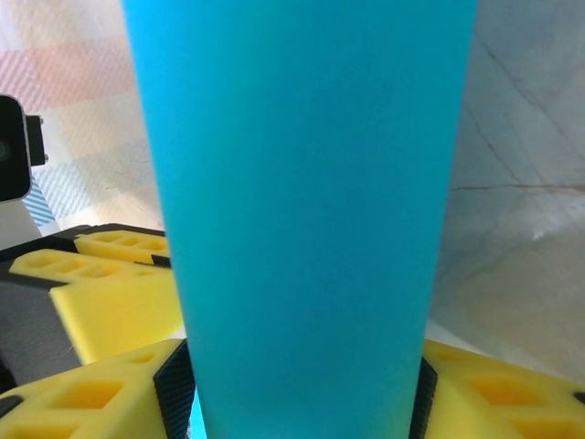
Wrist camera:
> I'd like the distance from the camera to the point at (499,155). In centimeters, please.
7.0 centimeters.
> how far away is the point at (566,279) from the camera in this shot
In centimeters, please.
7.1 centimeters.
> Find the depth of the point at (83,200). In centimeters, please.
35.7 centimeters.
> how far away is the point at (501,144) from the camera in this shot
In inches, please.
2.7 inches.
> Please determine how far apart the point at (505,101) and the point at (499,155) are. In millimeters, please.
10 millimeters.
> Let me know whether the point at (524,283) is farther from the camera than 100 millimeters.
Nope.
